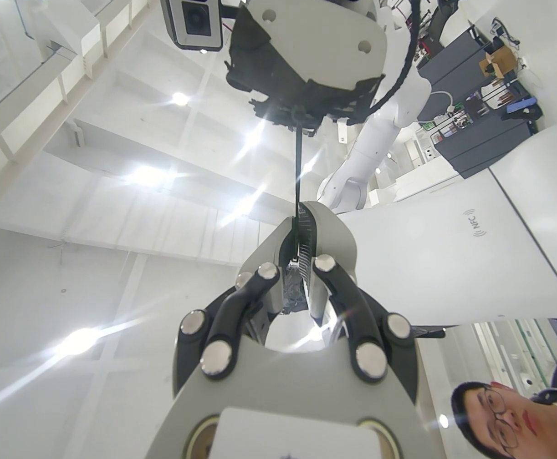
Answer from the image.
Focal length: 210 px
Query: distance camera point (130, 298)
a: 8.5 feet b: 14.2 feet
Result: b
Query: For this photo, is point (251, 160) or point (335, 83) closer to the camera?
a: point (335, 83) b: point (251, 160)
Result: a
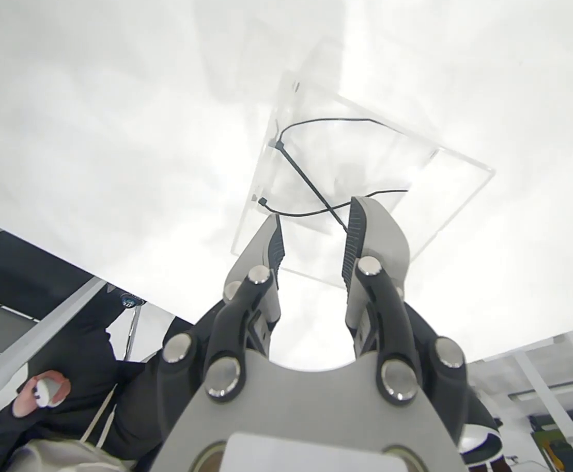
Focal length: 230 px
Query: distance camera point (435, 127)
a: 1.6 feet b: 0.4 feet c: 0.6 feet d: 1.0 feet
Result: b
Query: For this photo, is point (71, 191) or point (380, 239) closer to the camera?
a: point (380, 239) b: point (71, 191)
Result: a
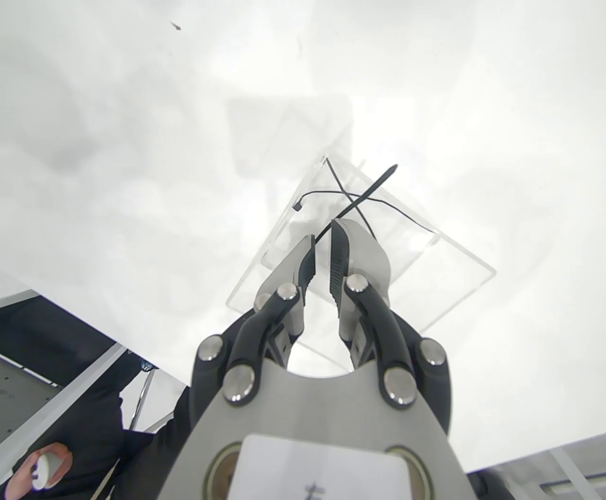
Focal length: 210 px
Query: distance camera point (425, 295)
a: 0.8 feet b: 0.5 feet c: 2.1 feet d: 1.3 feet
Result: b
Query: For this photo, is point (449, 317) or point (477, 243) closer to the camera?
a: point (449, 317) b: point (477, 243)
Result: b
